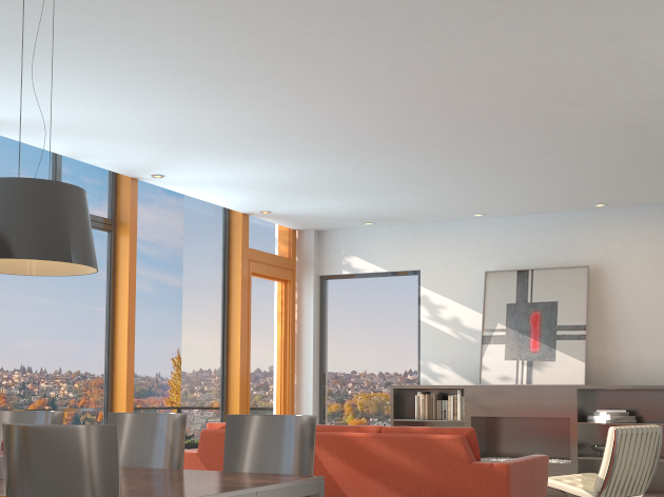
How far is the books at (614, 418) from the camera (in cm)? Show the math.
Endpoints: (586, 418), (636, 418)
Real size: about 52.5 cm
Apparent size = 636 - 586 = 50 px
Focal length: about 930 px
Distance from the camera = focal length * real size / apparent size = 930 * 52.5 / 50 = 976.5 cm
